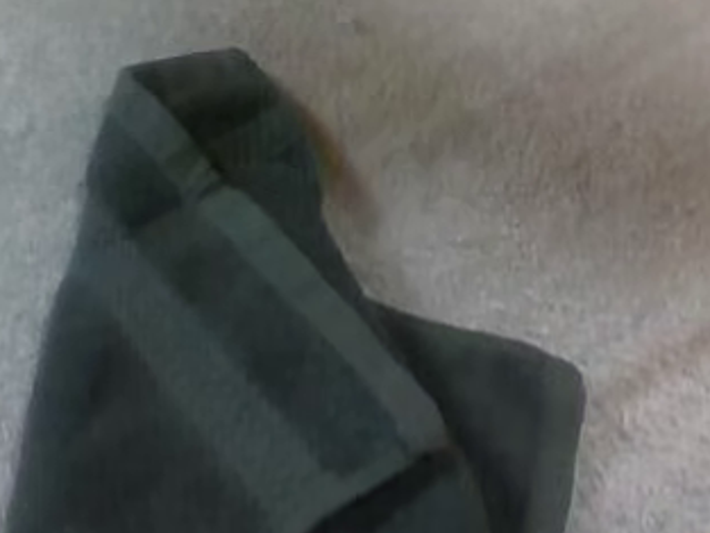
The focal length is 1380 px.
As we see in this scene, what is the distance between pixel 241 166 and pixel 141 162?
0.141 ft

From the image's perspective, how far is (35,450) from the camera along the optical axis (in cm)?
49.0

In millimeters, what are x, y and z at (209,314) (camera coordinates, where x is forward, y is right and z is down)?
(539, -57, 19)

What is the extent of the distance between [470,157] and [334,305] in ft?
0.37

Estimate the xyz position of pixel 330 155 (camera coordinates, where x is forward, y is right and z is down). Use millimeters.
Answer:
(609, -11, -49)

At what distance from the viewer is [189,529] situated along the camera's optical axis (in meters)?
0.48

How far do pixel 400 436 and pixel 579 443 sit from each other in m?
0.07

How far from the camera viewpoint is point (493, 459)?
51.9 cm

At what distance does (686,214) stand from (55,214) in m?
0.27

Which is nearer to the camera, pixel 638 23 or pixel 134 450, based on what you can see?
pixel 134 450

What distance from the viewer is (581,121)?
0.65 meters

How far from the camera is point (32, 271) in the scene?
54.4 centimetres

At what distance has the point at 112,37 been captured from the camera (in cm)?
64.1

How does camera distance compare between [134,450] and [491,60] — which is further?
[491,60]

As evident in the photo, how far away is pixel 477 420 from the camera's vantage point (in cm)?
52.8

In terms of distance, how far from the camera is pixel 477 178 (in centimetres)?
61.5

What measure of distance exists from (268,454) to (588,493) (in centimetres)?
11.8

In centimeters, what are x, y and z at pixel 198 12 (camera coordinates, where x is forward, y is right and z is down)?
(66.2, -7.5, -12.3)

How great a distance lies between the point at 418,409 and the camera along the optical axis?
52.5 centimetres

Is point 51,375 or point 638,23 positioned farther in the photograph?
point 638,23

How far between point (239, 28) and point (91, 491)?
0.867ft
